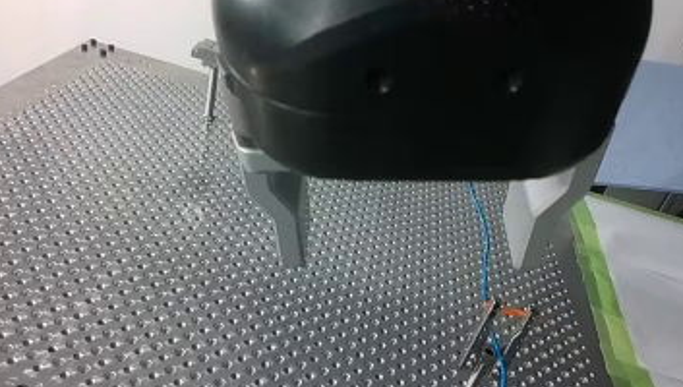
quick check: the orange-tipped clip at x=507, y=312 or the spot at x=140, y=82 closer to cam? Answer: The orange-tipped clip at x=507, y=312.
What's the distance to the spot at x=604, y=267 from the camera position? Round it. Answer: 78 cm.
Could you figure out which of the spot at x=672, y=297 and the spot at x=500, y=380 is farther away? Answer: The spot at x=672, y=297.
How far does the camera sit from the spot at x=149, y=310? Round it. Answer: 52 cm.
